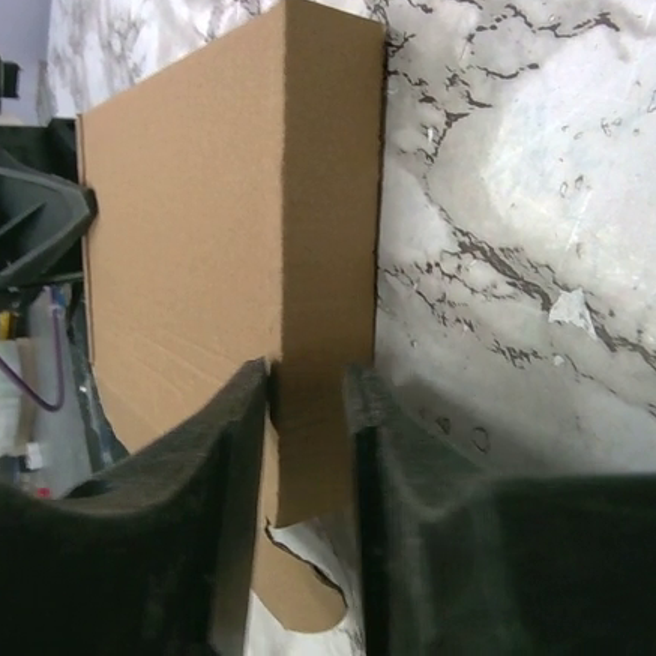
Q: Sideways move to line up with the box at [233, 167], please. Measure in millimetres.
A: left by 21 millimetres
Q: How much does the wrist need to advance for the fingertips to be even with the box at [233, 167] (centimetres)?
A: around 5.2 centimetres
